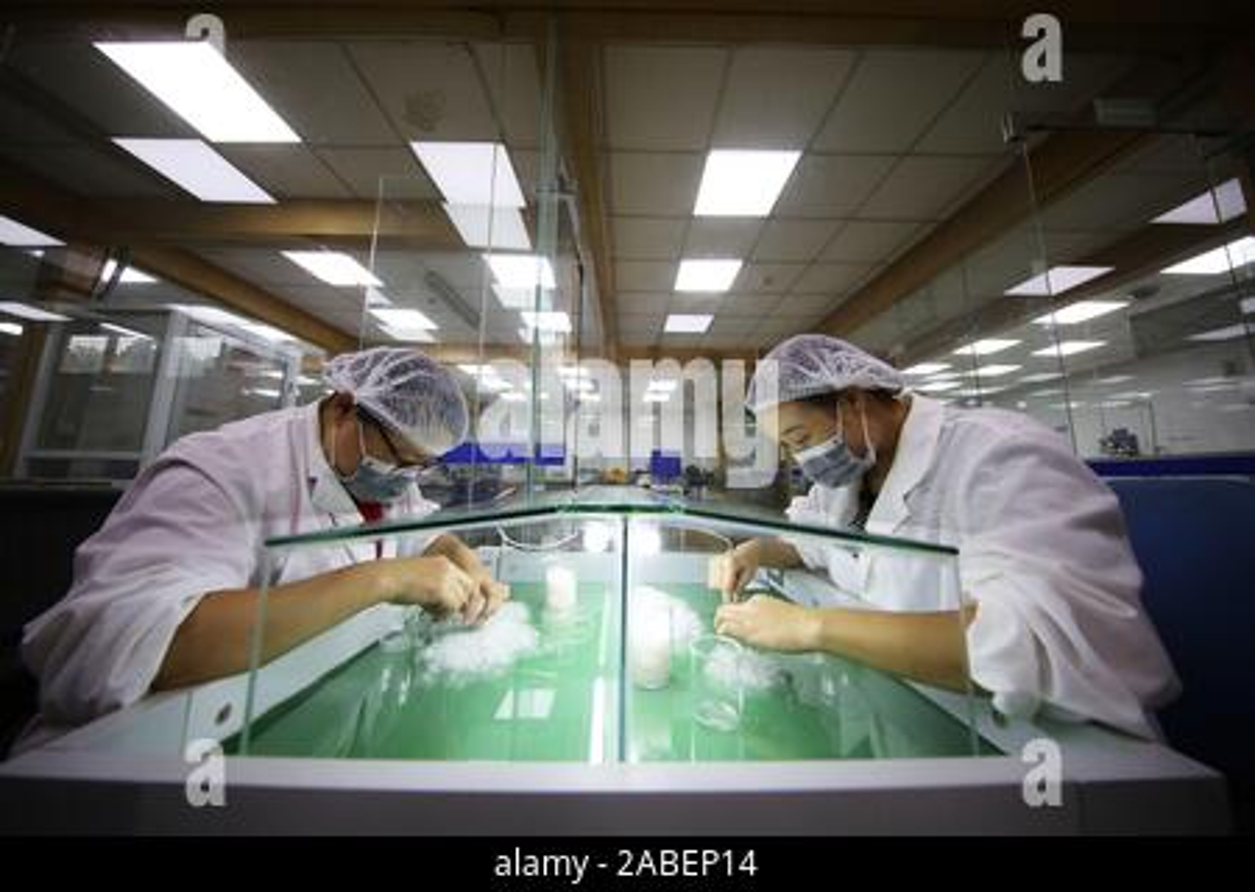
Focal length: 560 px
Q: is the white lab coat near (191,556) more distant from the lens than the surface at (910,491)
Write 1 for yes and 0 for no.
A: 0
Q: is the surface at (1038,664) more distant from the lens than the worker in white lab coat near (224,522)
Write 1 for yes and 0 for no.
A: 0
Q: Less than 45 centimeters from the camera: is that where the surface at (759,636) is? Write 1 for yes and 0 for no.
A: 0
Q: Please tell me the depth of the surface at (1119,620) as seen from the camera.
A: 64.9 centimeters.
